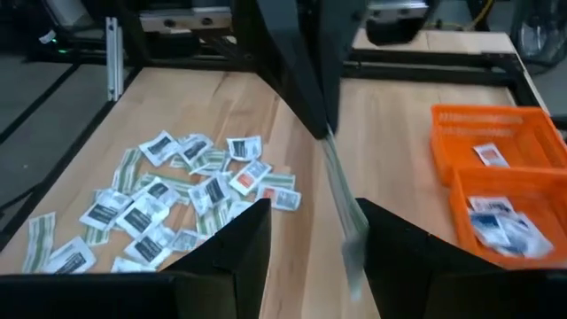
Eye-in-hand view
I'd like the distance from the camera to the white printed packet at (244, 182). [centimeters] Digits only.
41.8
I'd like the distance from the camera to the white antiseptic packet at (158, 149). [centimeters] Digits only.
46.5
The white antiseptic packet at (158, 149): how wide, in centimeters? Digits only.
5.1
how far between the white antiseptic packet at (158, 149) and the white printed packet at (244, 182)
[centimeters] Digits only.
16.4
